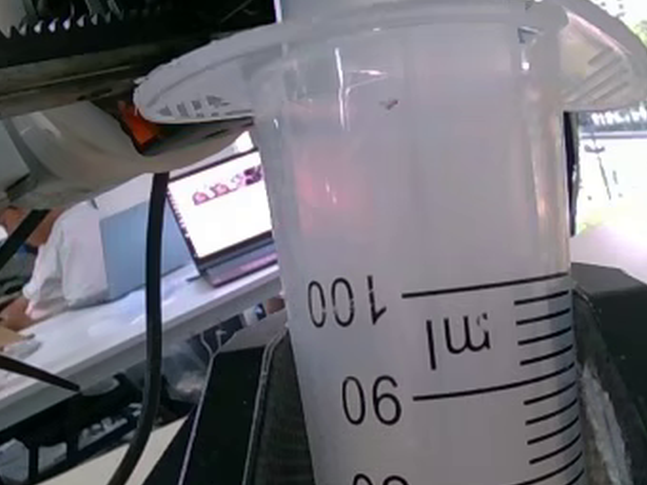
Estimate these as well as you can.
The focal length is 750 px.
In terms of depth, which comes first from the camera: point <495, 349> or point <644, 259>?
Point <495, 349>.

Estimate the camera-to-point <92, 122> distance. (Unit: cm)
Around 18.1cm.

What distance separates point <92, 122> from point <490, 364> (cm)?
13.5cm or so.

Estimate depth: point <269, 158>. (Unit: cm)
Maybe 8.1cm.

